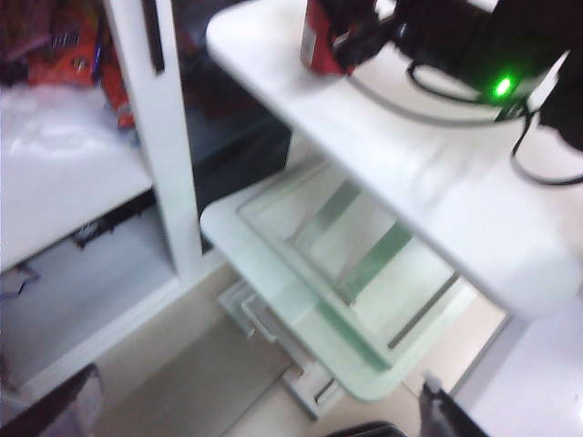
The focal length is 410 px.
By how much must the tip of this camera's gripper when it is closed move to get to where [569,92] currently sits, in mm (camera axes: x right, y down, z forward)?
(182, -119, 169)

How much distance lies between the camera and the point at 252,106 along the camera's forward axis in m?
0.735

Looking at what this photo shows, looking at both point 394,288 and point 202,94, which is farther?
point 394,288

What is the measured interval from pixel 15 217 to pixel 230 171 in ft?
1.218

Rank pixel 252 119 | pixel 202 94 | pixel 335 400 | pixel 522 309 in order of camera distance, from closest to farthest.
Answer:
pixel 522 309
pixel 202 94
pixel 252 119
pixel 335 400

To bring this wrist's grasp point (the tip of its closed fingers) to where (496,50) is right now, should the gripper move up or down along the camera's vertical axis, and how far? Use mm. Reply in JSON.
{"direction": "up", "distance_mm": 151}

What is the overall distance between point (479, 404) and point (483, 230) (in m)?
0.143

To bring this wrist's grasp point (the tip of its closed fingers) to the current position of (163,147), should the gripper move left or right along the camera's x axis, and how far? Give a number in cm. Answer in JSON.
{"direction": "left", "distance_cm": 19.7}

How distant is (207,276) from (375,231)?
0.547 m

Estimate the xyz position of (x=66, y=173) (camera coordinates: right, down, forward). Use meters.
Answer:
(-0.378, -0.075, 0.674)

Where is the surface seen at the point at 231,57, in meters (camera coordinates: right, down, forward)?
(-0.072, -0.174, 0.446)

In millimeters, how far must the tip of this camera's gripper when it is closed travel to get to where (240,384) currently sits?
1010

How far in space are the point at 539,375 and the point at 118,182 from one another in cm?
62.6

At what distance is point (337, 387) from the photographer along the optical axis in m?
1.035

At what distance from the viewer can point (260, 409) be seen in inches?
39.43

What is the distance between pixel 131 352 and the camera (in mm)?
1027

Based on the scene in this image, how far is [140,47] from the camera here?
47.9cm

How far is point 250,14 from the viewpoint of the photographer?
1.601 ft

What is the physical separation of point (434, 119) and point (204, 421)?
86.7cm

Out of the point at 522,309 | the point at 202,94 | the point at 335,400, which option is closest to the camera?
the point at 522,309

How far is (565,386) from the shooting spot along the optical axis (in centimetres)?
33.7

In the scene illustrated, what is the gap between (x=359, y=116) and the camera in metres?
0.421

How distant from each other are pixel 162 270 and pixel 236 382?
0.334 meters

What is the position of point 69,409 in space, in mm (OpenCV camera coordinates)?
(-45, 37, 81)

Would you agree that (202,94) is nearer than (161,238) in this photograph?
Yes

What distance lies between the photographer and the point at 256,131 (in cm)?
80.3

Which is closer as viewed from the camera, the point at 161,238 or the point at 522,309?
the point at 522,309
